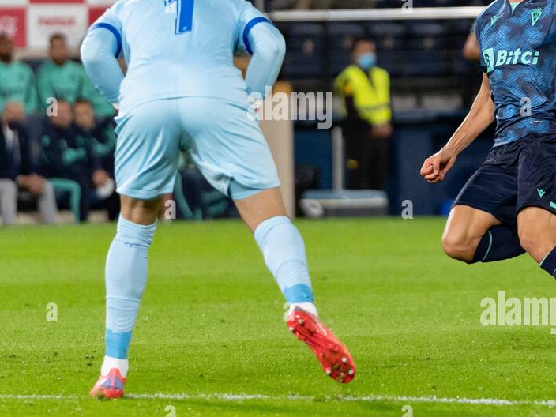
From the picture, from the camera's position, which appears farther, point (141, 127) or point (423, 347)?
point (423, 347)

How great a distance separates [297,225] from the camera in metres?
18.1

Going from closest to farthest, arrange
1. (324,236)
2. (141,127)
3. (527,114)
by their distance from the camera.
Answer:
(141,127), (527,114), (324,236)

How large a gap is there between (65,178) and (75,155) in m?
0.27

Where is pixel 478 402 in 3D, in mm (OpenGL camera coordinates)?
(764, -739, -6663)

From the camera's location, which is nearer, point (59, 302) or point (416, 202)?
point (59, 302)

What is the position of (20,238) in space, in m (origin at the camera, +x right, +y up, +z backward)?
(-2.43, -0.28, -16.46)

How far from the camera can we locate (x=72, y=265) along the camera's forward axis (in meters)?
13.6

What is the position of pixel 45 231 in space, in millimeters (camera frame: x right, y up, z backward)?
(-2306, -230, -17286)

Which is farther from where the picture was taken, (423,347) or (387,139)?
(387,139)

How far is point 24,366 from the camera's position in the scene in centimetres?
795

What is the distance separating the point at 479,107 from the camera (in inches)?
327

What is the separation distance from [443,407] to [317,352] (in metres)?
0.54

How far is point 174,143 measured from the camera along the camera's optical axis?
265 inches

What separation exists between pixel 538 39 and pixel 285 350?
6.36 ft

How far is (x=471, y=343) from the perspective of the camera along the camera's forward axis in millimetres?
8665

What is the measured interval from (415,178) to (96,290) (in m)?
8.70

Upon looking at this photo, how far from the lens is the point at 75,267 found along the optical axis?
1345cm

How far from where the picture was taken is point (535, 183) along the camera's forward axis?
7818 millimetres

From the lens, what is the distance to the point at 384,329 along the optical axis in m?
9.29

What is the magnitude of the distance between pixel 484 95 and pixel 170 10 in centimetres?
201

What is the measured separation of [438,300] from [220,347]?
8.57 ft

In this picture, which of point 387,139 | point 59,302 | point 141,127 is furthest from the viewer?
point 387,139
